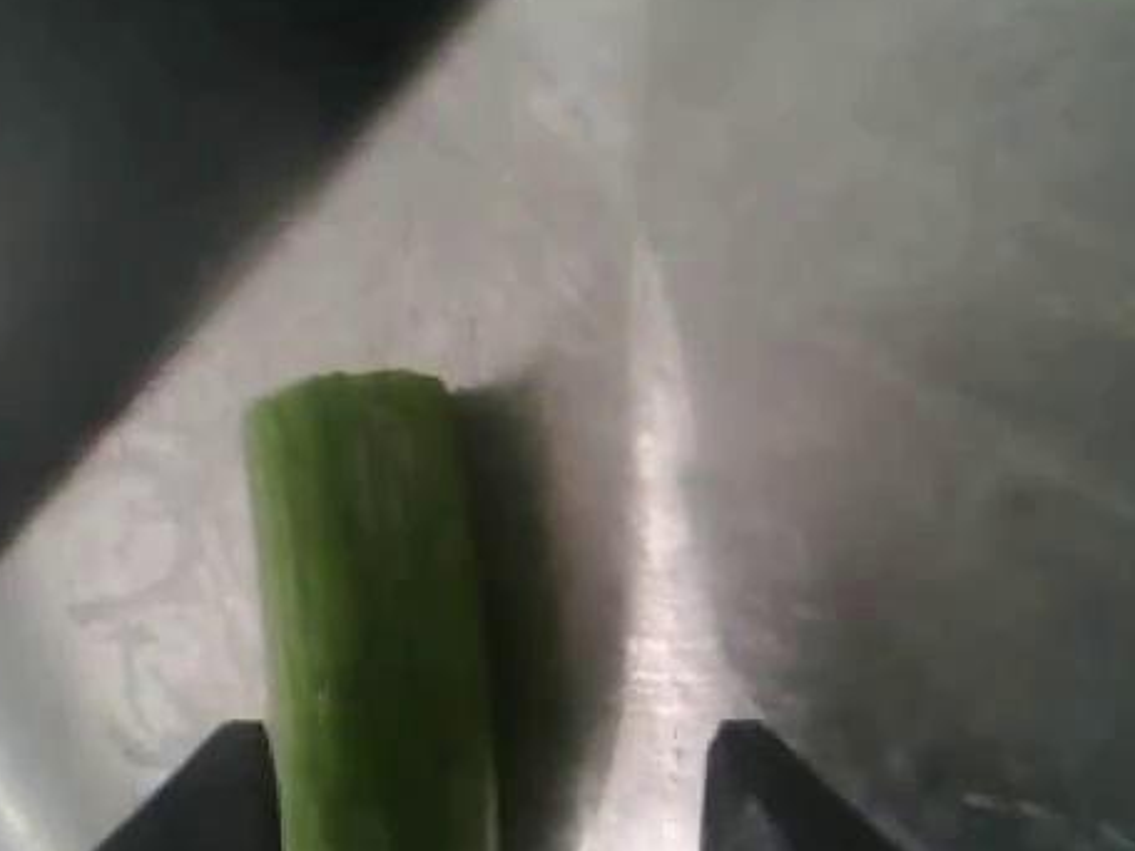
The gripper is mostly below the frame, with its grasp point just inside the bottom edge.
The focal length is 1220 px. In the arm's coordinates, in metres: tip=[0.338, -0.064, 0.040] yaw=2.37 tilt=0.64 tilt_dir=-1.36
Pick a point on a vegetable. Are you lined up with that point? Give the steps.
Vegetable: pixel (374, 767)
Spot straight below the gripper: (611, 754)
Offset right in the picture ≈ -0.015 m
Offset up in the picture ≈ 0.002 m
Picture right, in the arm's axes = (cos(yaw), sin(yaw)) = (cos(2.37), sin(2.37)) = (-0.717, 0.697)
Picture up, in the arm's axes = (-sin(yaw), cos(yaw)) = (-0.697, -0.717)
Move = offset right × picture right + offset up × picture up = -0.015 × (-0.717, 0.697) + 0.002 × (-0.697, -0.717) = (0.009, -0.012) m
Goal = tip + move = (0.338, -0.064) + (0.009, -0.012) = (0.347, -0.076) m
Length of the move = √(0.009² + (-0.012)²) = 0.015 m
Lined up (within 0.02 m)? 0.015 < 0.02, so yes
